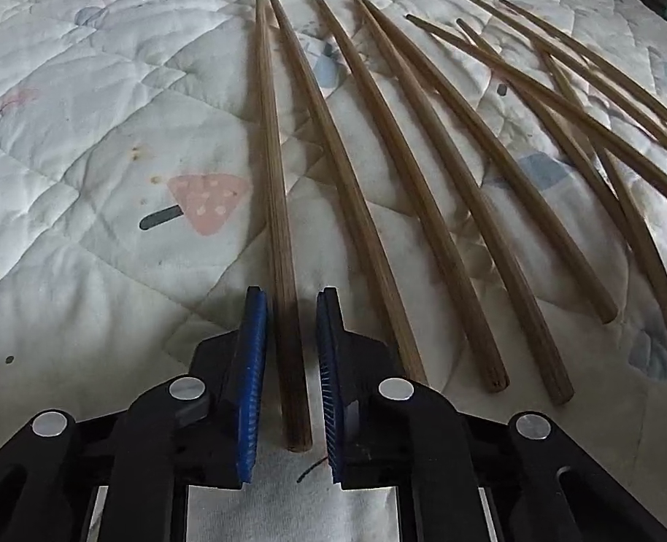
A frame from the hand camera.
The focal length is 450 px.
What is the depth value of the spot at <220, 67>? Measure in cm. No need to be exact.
19 cm
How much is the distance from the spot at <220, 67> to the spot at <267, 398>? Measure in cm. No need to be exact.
15 cm
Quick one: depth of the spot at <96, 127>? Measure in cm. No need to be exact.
16 cm
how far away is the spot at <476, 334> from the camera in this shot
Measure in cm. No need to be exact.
13 cm
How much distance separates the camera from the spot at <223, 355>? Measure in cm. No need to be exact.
10 cm
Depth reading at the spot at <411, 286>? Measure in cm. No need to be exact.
14 cm
